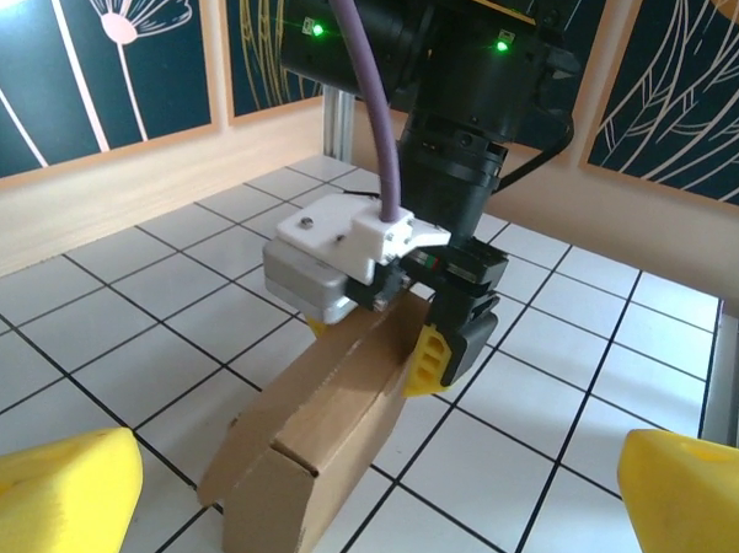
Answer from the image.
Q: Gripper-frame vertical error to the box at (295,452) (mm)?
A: 104 mm down
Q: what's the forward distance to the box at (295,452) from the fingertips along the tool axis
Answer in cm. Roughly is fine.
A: 10 cm
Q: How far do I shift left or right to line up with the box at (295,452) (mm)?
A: 38 mm left
